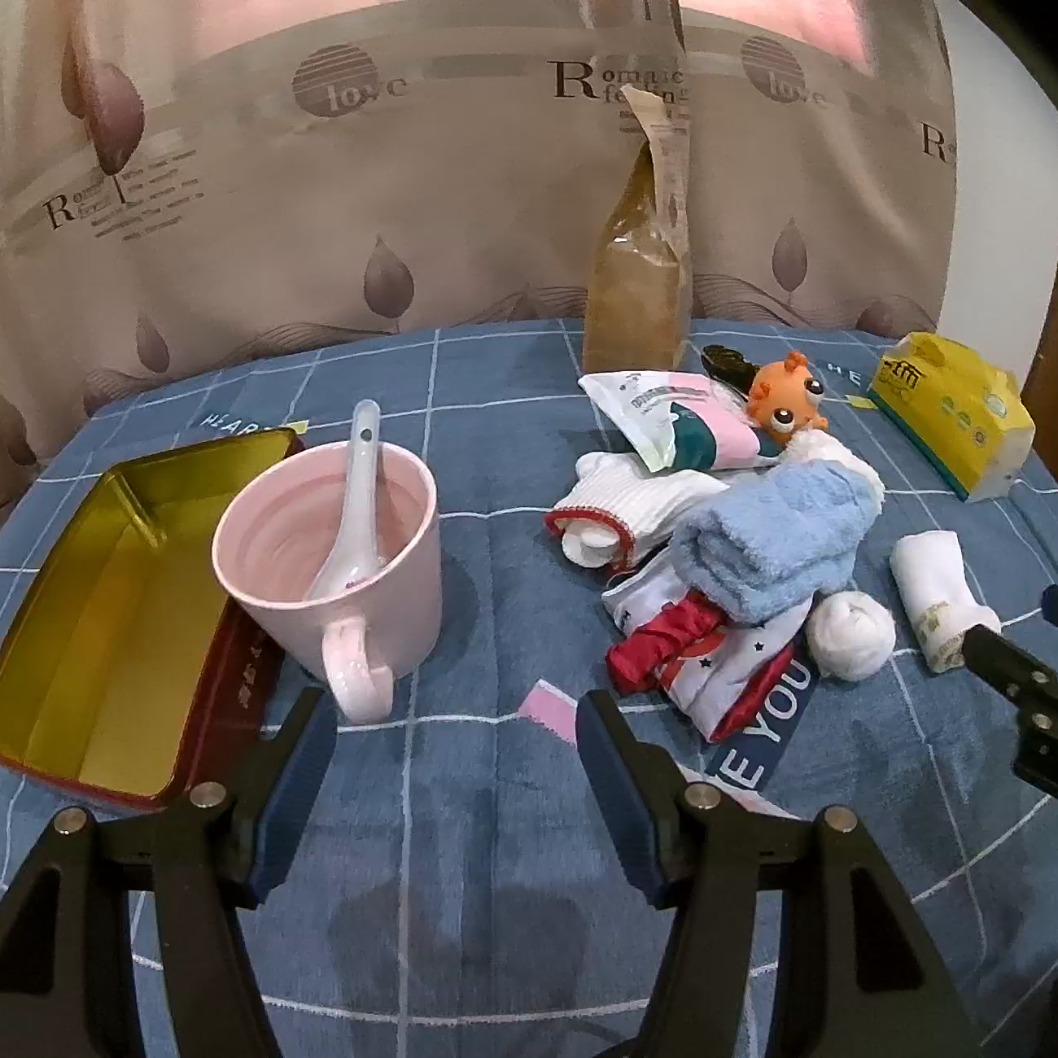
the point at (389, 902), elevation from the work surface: 0.000m
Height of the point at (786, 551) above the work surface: 0.054m
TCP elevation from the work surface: 0.074m
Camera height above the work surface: 0.194m
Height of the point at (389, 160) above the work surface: 0.191m
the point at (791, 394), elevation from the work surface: 0.058m
